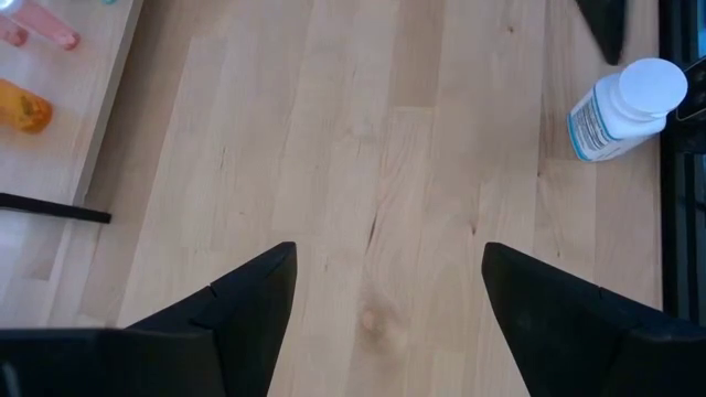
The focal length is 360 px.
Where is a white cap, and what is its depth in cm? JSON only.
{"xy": [653, 84], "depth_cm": 22.8}
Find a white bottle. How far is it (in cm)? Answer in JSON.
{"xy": [616, 117], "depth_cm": 24.8}
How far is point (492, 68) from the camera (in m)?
0.337
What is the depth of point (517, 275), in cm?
8.6
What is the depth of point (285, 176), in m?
0.351
